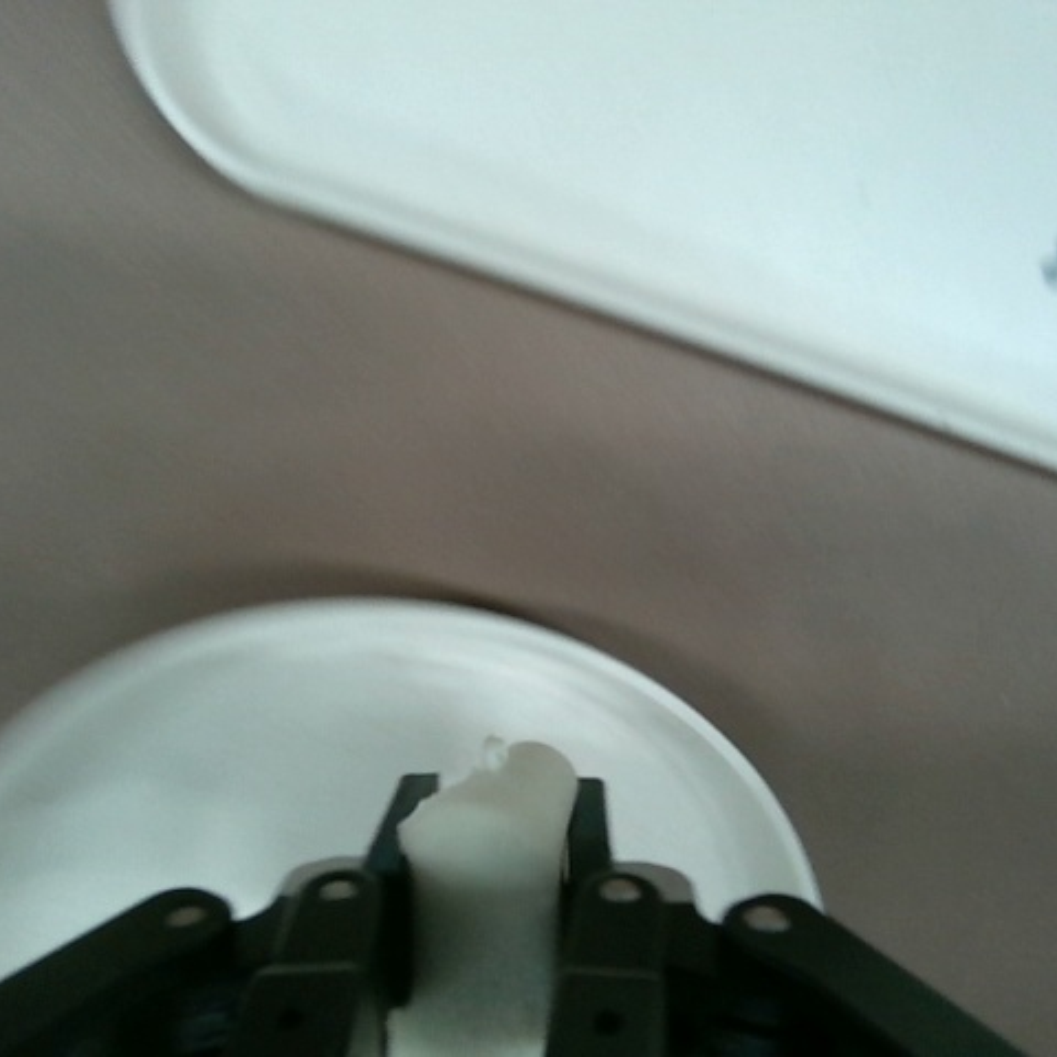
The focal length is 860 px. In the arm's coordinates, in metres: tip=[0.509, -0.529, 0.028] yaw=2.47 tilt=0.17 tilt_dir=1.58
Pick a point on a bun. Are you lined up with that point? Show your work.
Bun: pixel (492, 873)
Where the gripper would land: (499, 860)
Gap right in the image ≈ -0.001 m
Gap up in the image ≈ 0.024 m
Image right, in the arm's axes = (cos(yaw), sin(yaw)) = (cos(2.47), sin(2.47)) = (-0.783, 0.622)
Image up, in the arm's axes = (-sin(yaw), cos(yaw)) = (-0.622, -0.783)
Move = gap right × image right + gap up × image up = -0.001 × (-0.783, 0.622) + 0.024 × (-0.622, -0.783) = (-0.014, -0.019) m
New position = tip + move = (0.509, -0.529) + (-0.014, -0.019) = (0.495, -0.548) m
Distance to move = √((-0.014)² + (-0.019)²) = 0.024 m
Lined up (within 0.02 m)? 0.024 ≥ 0.02, so no
